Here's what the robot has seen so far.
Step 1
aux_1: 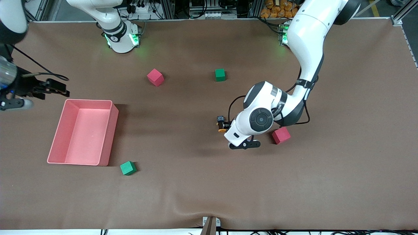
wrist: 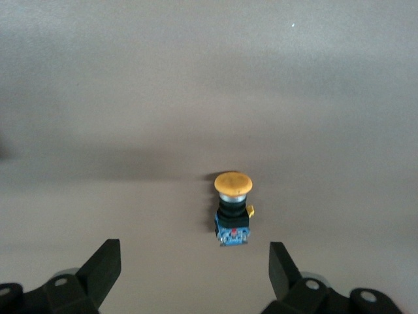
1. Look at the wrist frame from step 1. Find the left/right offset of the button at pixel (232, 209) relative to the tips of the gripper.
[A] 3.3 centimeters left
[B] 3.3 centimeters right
B
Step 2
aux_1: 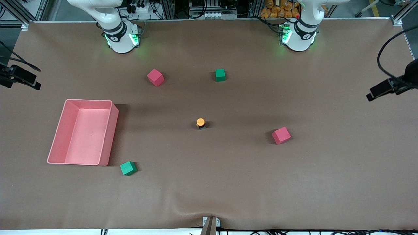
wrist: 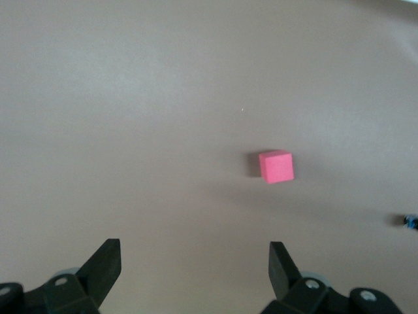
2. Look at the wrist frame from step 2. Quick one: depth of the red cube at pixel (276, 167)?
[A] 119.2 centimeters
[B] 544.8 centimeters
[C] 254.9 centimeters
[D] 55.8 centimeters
D
